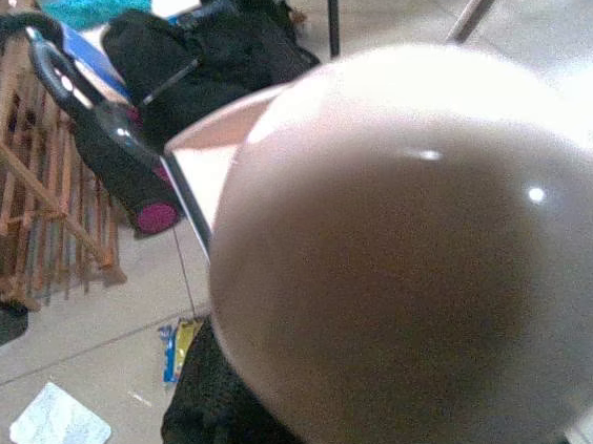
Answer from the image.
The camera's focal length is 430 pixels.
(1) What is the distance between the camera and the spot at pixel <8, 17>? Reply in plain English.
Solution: Depth: 75.5 centimeters.
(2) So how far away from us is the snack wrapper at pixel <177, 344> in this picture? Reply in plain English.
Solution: I'd estimate 83.5 centimeters.
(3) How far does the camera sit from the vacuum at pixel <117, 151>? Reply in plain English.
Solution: 85.6 centimeters.
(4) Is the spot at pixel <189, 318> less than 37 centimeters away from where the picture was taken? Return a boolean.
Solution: false
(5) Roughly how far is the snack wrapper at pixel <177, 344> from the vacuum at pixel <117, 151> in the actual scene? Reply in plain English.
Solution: They're about 40.1 centimeters apart.
